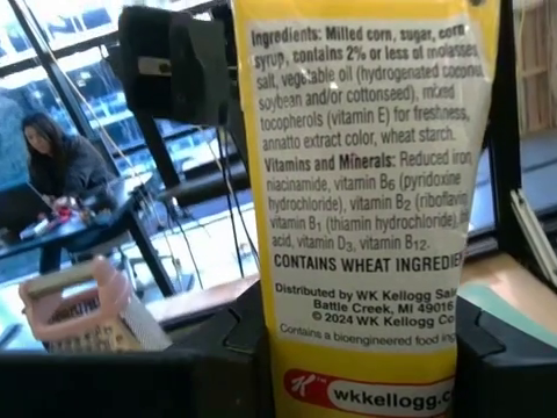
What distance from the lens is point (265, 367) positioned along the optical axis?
0.214 feet

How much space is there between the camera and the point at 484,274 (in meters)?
0.587

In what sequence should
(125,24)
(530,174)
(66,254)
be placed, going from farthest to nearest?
(530,174) → (66,254) → (125,24)

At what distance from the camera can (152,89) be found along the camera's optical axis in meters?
0.230

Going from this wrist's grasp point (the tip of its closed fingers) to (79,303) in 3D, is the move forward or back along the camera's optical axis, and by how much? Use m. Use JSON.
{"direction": "forward", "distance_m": 0.405}

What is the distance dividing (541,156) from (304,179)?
3.395m

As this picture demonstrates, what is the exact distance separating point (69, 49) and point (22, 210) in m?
1.470

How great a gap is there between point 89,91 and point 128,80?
3.280 metres

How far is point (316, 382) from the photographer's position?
0.221ft

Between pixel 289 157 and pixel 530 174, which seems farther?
pixel 530 174

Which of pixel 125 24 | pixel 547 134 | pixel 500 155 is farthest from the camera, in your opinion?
pixel 547 134

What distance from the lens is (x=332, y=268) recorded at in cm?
6.2

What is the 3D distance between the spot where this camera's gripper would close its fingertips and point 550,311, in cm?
52.8

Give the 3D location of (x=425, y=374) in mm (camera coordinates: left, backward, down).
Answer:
(-25, -61, 28)

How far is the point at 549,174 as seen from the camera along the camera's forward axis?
245.8 centimetres

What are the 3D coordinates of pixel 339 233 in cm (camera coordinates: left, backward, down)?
(-1.0, -6.1, 0.4)

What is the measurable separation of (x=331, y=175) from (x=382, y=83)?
0.016m

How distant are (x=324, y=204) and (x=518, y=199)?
0.642 meters

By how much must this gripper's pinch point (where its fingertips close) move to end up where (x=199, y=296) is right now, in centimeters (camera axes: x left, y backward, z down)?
(18.1, -68.1, 16.2)

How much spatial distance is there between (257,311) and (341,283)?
20mm

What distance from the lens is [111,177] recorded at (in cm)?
263.1

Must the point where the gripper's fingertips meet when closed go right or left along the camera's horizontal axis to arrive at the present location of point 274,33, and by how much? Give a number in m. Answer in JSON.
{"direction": "left", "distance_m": 0.019}

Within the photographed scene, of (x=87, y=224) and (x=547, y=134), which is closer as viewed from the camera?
(x=87, y=224)

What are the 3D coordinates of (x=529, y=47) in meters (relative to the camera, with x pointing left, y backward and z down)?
(-2.071, -2.937, -1.336)

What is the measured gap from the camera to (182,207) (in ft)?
3.756

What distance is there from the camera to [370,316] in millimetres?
62

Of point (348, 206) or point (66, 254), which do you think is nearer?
point (348, 206)
